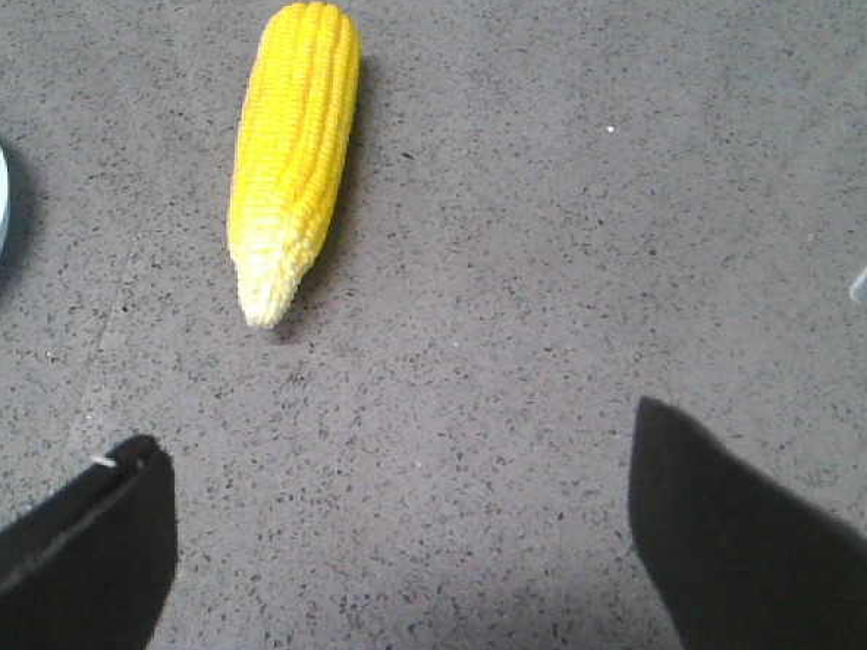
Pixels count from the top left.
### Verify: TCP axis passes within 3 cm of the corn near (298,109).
No.

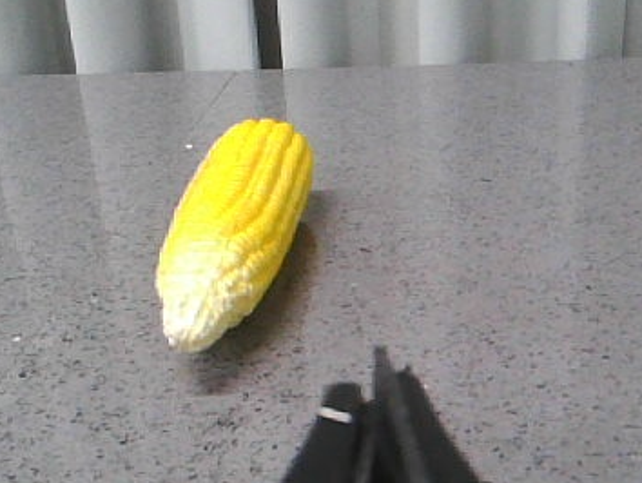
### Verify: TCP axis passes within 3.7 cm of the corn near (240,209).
No.

